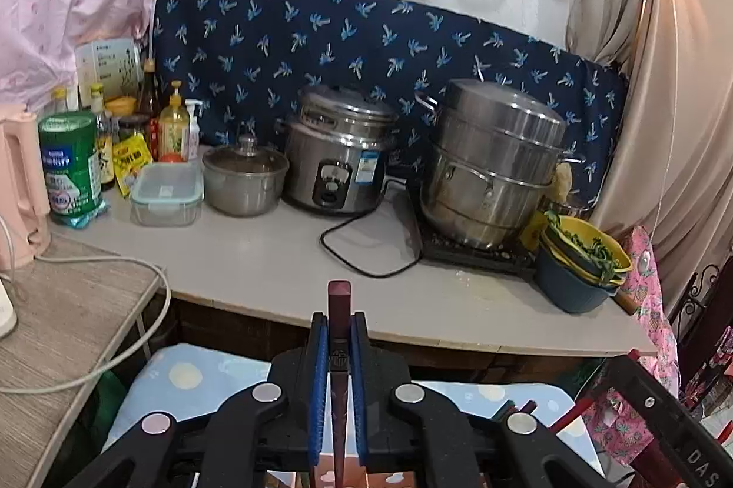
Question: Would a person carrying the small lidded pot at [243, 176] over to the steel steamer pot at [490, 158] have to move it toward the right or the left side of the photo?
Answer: right

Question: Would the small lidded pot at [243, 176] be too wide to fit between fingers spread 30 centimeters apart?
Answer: No

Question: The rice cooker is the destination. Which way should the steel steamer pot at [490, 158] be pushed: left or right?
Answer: left

